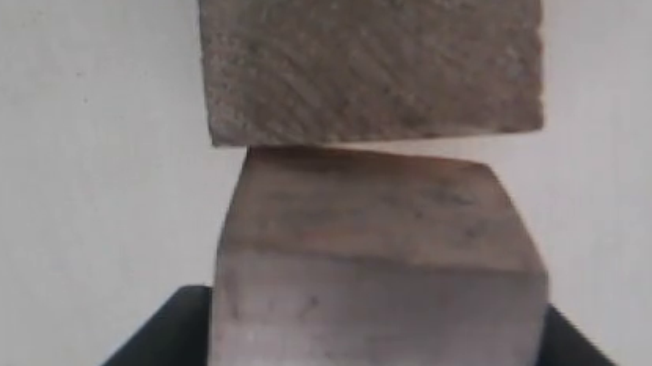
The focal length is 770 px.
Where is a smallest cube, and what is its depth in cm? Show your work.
Position in the image: (371, 362)
Opposite edges: (208, 336), (534, 361)
Apparent size = √((534 − 208)² + (361 − 336)²) = 327 px
Actual size ≈ 3.8 cm
Distance = focal length × actual size ÷ apparent size = 770 × 3.8 ÷ 327 = 8.9 cm
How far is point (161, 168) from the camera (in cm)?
15.7
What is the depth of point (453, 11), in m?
0.102
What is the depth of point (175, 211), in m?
0.158
